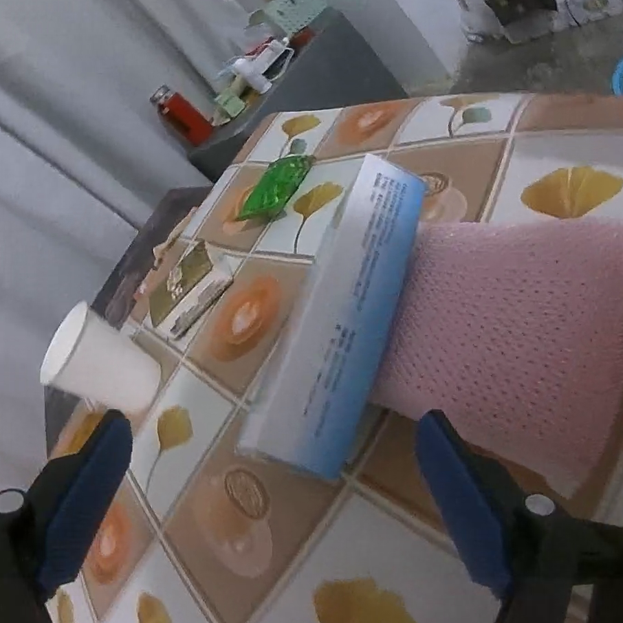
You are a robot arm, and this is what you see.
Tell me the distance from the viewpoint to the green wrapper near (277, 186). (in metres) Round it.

0.33 metres

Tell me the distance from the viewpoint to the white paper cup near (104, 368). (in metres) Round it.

0.30 metres

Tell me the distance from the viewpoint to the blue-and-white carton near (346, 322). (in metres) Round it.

0.13 metres

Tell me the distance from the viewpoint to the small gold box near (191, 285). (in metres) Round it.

0.32 metres

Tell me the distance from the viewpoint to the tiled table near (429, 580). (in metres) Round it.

0.11 metres

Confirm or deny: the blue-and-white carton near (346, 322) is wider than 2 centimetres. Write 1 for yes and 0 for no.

1

